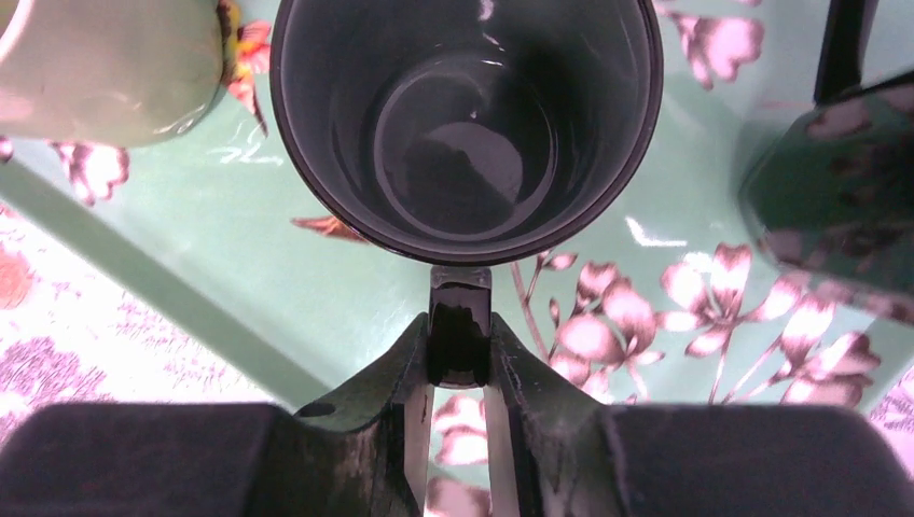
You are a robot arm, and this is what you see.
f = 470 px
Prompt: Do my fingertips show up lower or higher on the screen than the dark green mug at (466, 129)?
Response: In the photo, the fingertips appear lower than the dark green mug at (466, 129).

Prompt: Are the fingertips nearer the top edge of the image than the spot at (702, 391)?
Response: Yes.

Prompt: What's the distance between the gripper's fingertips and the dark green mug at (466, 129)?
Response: The dark green mug at (466, 129) is 6.5 centimeters away.

